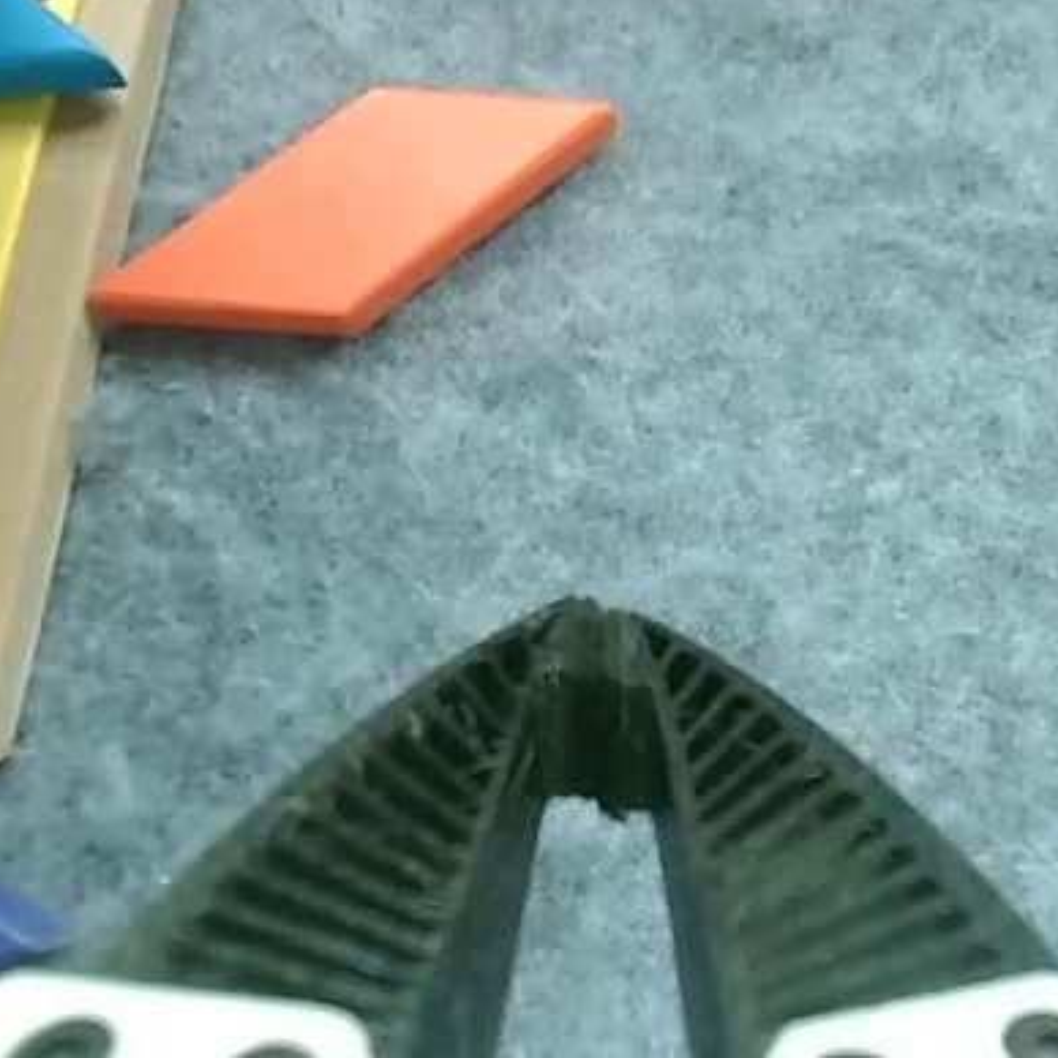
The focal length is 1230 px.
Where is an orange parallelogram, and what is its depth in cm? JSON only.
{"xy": [353, 208], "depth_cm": 16.8}
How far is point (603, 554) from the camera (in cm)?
16.5
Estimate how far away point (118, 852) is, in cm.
15.2
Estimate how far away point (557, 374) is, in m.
0.17
